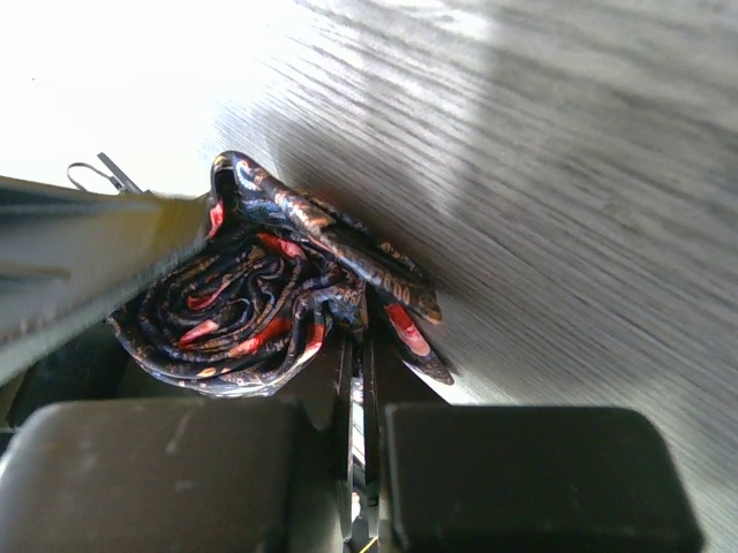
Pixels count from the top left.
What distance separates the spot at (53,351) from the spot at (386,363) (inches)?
about 5.1 inches

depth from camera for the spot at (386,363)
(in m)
about 0.103 meters

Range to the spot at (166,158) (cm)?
about 25.6 centimeters

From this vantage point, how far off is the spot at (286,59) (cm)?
about 8.2 centimeters

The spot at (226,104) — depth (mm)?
about 121 millimeters

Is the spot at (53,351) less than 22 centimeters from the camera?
yes

